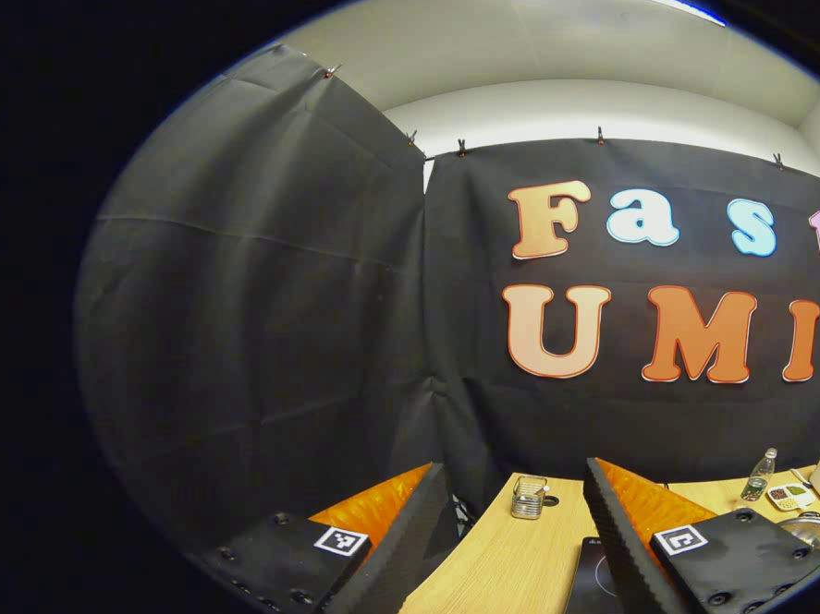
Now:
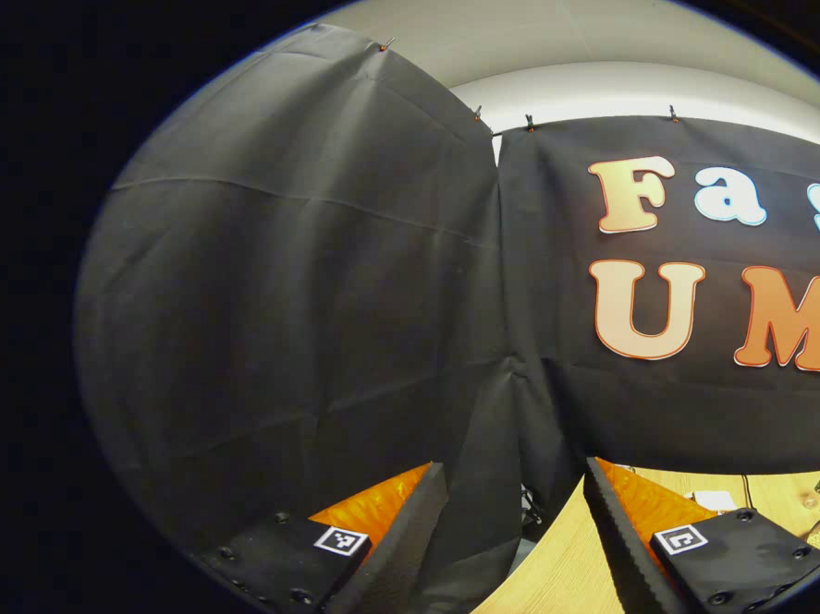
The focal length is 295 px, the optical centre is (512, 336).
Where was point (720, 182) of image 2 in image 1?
[635, 204]
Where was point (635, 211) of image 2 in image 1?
[548, 237]
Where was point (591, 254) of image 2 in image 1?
[505, 279]
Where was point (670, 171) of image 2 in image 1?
[586, 195]
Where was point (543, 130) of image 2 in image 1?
[472, 155]
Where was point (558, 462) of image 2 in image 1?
[486, 473]
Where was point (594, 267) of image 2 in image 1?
[507, 292]
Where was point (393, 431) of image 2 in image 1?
[320, 444]
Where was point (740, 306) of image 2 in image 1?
[648, 324]
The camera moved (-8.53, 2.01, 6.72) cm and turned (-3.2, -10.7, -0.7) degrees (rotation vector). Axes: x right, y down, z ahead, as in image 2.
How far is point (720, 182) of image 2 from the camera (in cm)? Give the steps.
In image 1: (635, 204)
Lens distortion: too large to triangulate
Estimated depth ≈ 59.9 cm
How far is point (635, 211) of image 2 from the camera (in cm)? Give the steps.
In image 1: (548, 237)
Lens distortion: too large to triangulate
Estimated depth ≈ 74.0 cm
